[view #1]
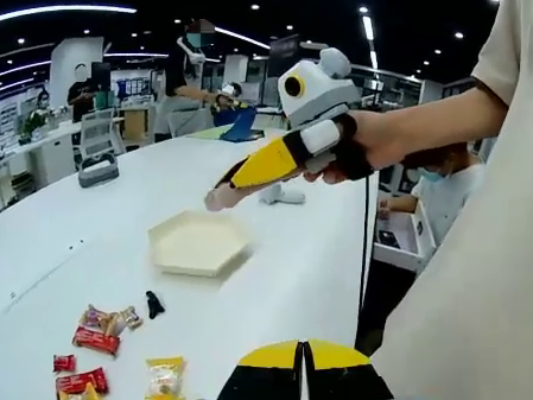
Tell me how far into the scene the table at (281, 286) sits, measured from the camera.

410 mm

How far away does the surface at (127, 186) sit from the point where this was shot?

763 mm

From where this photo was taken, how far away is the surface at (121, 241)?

491 mm

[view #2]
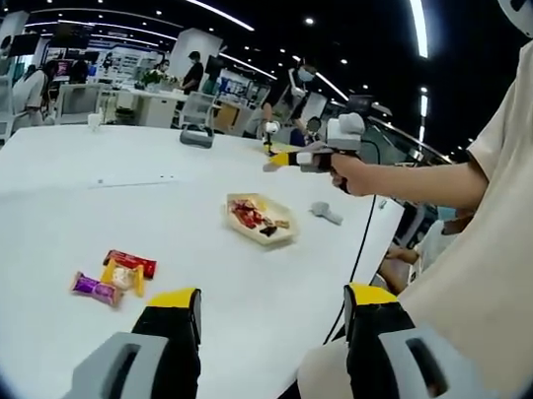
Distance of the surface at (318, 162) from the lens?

379 mm

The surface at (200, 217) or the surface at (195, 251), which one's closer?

The surface at (195, 251)

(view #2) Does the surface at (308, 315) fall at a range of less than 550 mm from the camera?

Yes

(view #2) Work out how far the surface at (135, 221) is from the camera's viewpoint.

379 mm

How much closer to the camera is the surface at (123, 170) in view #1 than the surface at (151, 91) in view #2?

1523 mm

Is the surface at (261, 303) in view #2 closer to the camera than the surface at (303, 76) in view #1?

No

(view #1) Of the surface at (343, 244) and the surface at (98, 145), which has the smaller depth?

The surface at (343, 244)

